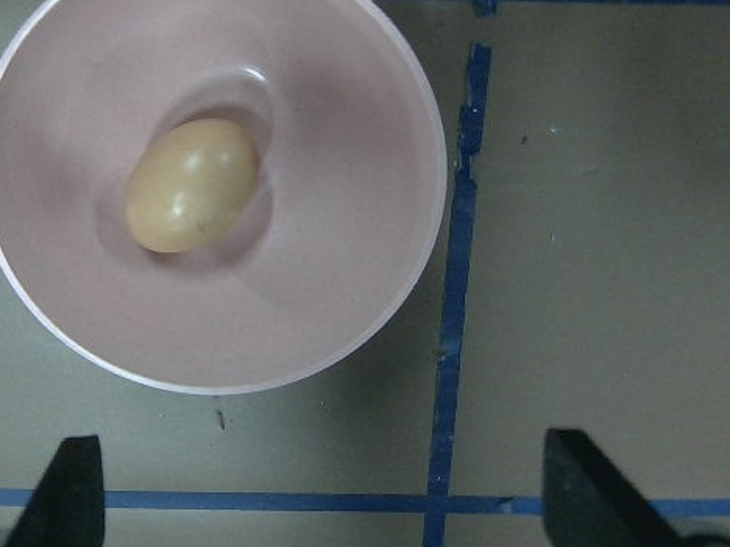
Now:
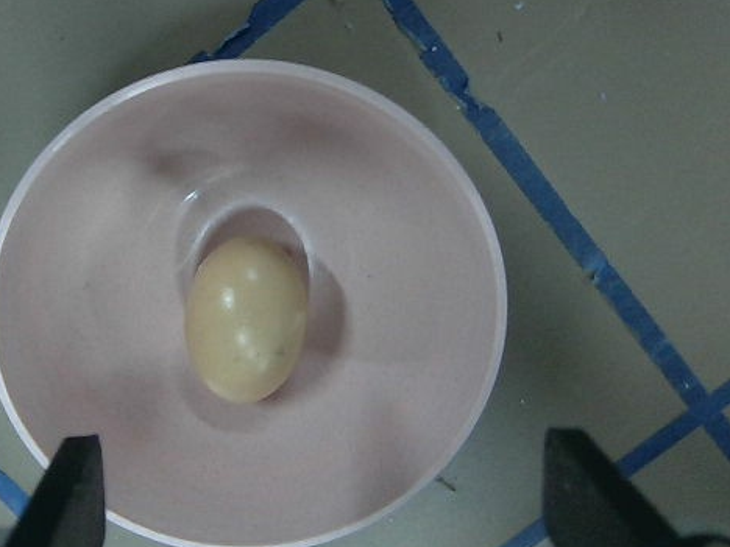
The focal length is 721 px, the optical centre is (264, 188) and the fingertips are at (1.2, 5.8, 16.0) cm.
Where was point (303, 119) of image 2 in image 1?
[353, 80]
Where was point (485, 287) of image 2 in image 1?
[381, 298]
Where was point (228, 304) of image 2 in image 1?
[191, 164]
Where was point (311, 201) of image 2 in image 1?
[303, 144]
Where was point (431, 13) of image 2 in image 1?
[494, 83]
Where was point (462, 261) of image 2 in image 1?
[384, 266]
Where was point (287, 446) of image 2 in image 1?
[145, 298]
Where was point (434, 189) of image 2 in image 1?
[405, 202]
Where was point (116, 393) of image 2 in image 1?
[54, 161]
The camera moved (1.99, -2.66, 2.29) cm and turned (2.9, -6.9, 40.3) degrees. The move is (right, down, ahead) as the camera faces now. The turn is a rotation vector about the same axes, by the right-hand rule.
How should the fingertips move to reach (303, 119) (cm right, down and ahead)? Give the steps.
Match in image 1: (353, 80)
Lens distortion: small
Without the rotation = (353, 80) rotated by (-2.9, 6.9, -40.3) degrees = (354, 51)
Parallax in y = 51 − 119 = -68 px
Pixels from centre = 51 − 188 = -137 px
Depth = (focal length × move down − pixels from centre × move ahead) ÷ parallax = (721 × (-2.66) − (-137) × 2.29) ÷ (-68) = (-1917.86 − (-313.73)) ÷ (-68) = -1604.13 ÷ (-68) = 23.6 cm
Right of the camera = (x − centre x) × depth ÷ focal length = (303 − 264) × 23.6 ÷ 721 = 1.3 cm
Down from the camera = (y − centre y) × depth ÷ focal length = (119 − 188) × 23.6 ÷ 721 = -2.3 cm
From the fingertips = (right, down, depth) − fingertips = (1.3, -2.3, 23.6) − (1.2, 5.8, 16.0) = (0.1, -8.1, 7.6) cm
If I closed now, would that point be between the fingertips? no
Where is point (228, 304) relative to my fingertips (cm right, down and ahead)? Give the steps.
Match in image 1: (191, 164)
Lens distortion: small
Without the rotation = (191, 164) rotated by (-2.9, 6.9, -40.3) degrees = (285, 221)
Parallax in y = 221 − 304 = -83 px
Pixels from centre = 221 − 188 = 33 px
Depth = (focal length × move down − pixels from centre × move ahead) ÷ parallax = (721 × (-2.66) − 33 × 2.29) ÷ (-83) = (-1917.86 − 75.57) ÷ (-83) = -1993.43 ÷ (-83) = 24.0 cm
Right of the camera = (x − centre x) × depth ÷ focal length = (228 − 264) × 24.0 ÷ 721 = -1.2 cm
Down from the camera = (y − centre y) × depth ÷ focal length = (304 − 188) × 24.0 ÷ 721 = 3.9 cm
From the fingertips = (right, down, depth) − fingertips = (-1.2, 3.9, 24.0) − (1.2, 5.8, 16.0) = (-2.4, -1.9, 8.0) cm
If I closed now, would that point be between the fingertips? no
